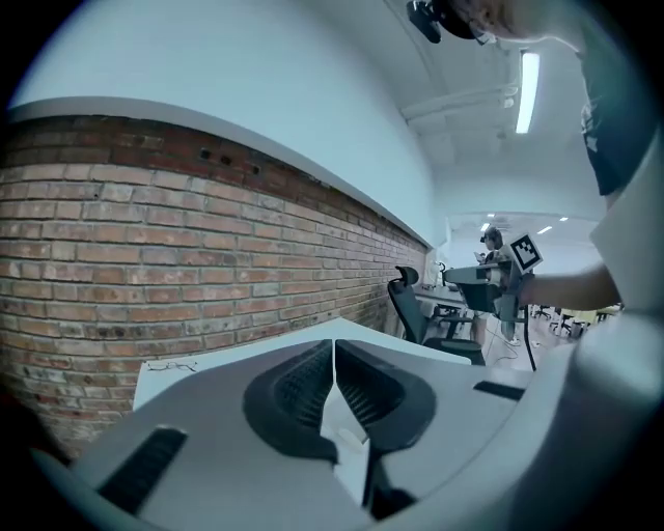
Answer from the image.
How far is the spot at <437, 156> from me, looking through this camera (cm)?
It's 195.3 centimetres away.
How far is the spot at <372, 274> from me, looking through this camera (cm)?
It's 120.3 centimetres away.
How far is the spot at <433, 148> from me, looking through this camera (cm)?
It's 182.3 centimetres away.
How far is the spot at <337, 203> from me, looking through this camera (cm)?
It's 85.7 centimetres away.
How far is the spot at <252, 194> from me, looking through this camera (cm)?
It's 52.5 centimetres away.
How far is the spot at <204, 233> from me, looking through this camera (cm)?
It's 42.6 centimetres away.
